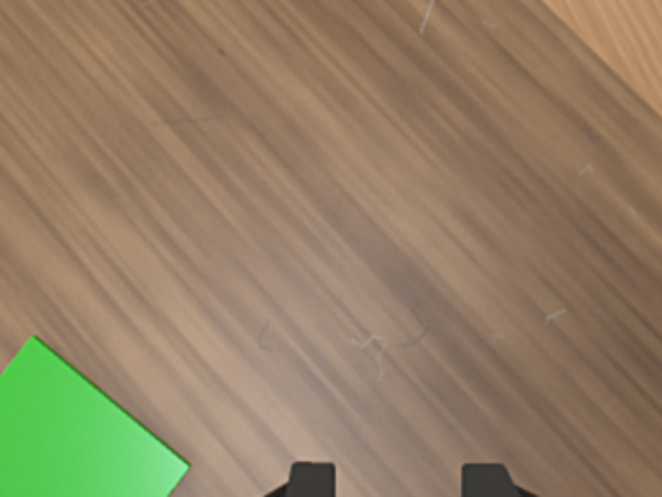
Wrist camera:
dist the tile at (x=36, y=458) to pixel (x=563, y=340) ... 17.4 centimetres
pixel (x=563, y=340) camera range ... 26.8 centimetres
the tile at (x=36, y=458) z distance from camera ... 27.9 centimetres
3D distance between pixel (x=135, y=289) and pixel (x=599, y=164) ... 15.9 centimetres
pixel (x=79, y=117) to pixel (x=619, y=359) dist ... 19.7 centimetres
